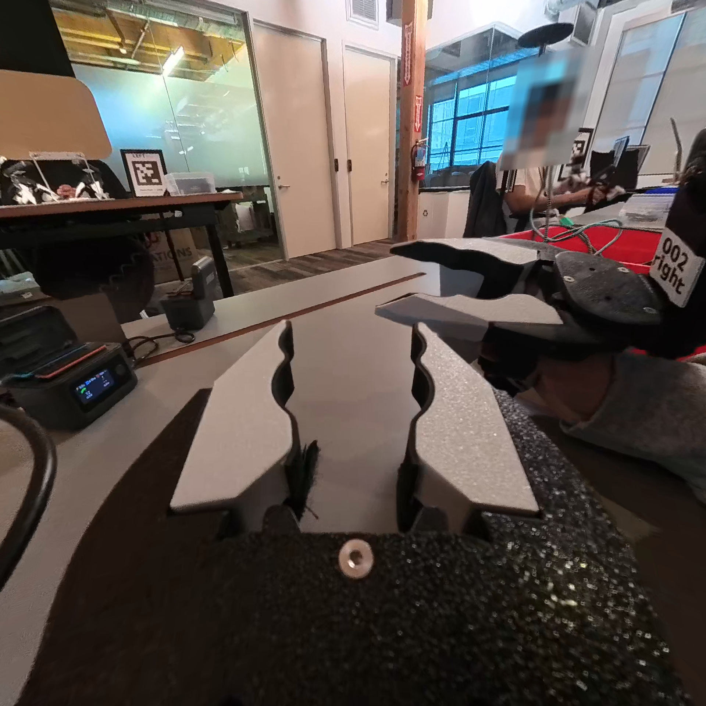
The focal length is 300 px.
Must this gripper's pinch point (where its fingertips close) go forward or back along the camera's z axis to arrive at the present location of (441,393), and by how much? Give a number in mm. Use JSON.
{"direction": "back", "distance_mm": 62}

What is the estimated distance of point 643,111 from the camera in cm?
481.0

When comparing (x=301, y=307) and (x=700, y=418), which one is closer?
(x=700, y=418)

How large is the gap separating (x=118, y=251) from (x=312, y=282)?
121.6 cm

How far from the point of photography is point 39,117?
101.0 centimetres

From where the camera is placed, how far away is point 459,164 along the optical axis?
4.809 metres

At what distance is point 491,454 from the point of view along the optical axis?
0.072 meters

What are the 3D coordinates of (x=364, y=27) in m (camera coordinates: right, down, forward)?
(0.141, -4.085, 3.711)

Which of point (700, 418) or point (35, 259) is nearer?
point (700, 418)

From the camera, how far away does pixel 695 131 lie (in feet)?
14.416

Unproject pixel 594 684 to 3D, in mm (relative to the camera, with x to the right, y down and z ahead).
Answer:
(31, 43, 38)

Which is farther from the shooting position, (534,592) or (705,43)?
(705,43)

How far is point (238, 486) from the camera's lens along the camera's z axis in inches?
2.54

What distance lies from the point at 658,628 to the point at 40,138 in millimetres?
1757

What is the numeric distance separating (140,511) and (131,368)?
0.306 metres

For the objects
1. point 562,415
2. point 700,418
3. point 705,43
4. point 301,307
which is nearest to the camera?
point 700,418

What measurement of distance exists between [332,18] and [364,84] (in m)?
0.728

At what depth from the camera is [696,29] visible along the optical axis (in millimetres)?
4203

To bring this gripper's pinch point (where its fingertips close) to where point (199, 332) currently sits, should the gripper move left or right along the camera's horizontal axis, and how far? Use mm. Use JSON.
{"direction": "left", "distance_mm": 221}

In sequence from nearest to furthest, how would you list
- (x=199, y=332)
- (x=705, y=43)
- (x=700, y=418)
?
(x=700, y=418) → (x=199, y=332) → (x=705, y=43)

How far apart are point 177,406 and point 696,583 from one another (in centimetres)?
36.4

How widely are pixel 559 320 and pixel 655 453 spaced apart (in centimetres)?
10.5

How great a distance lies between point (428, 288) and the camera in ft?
1.816

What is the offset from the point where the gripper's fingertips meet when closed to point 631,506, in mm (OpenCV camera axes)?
(166, 107, 24)

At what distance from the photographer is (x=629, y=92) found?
4840mm

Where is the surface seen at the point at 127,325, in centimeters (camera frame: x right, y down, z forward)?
(-34.7, -4.2, 45.7)

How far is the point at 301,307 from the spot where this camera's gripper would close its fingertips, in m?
0.354
